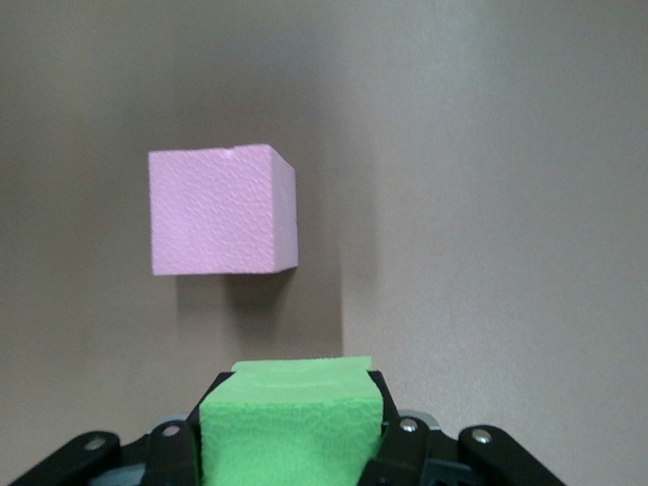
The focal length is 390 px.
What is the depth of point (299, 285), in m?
0.24
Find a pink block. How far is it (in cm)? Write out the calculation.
Position in the image: (224, 213)
Edge pixels: (221, 149), (225, 272)
Span in the image = √((225 − 221)² + (272 − 149)²) = 123 px
Physical span ≈ 5.8 cm
Depth = focal length × physical span / span in the image = 390 × 5.8 / 123 = 18.4 cm
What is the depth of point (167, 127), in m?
0.25
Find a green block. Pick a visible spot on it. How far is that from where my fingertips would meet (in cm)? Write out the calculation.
Where the fingertips would meet: pixel (300, 387), depth ≈ 16.4 cm
Green block: pixel (287, 422), depth ≈ 11.6 cm
Forward = object depth − fingertip depth = 11.6 − 16.4 = -4.8 cm
Right of the fingertips ≈ -0.1 cm
Down from the fingertips ≈ -0.7 cm
Distance = √(forward² + right² + down²) = √((-4.8)² + (-0.1)² + (-0.7)²) = 4.9 cm
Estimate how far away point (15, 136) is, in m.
0.26
